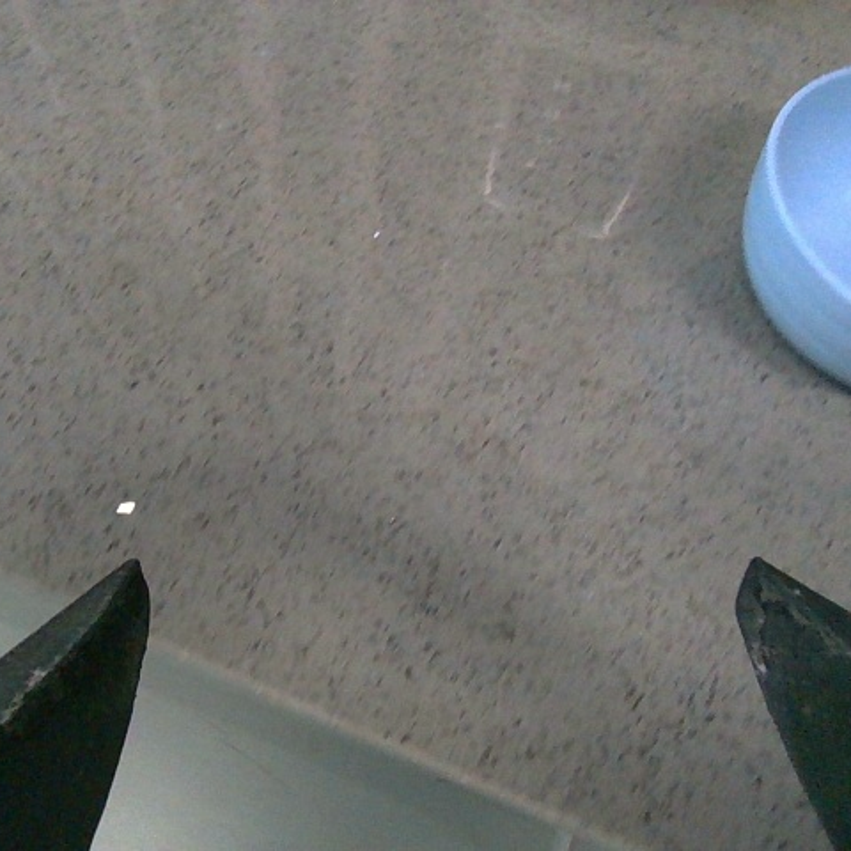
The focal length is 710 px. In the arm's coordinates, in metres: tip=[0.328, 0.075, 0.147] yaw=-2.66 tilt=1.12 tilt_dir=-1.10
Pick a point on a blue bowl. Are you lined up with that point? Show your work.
Blue bowl: at (839, 220)
Where the gripper would land if lowered vertically: (378, 743)
Gap right in the image ~ 0.186 m
Gap up in the image ~ 0.196 m
Image right, in the arm's axes = (cos(yaw), sin(yaw)) = (cos(-2.66), sin(-2.66)) = (-0.886, -0.463)
Image up, in the arm's axes = (-sin(yaw), cos(yaw)) = (0.463, -0.886)
Move = gap right * image right + gap up * image up = 0.186 * (-0.886, -0.463) + 0.196 * (0.463, -0.886) = (-0.074, -0.260) m
Goal = tip + move = (0.328, 0.075) + (-0.074, -0.260) = (0.254, -0.185) m
Length of the move = sqrt((-0.074)**2 + (-0.260)**2) = 0.270 m
Lined up (within 0.02 m)? 0.270 >= 0.02, so no
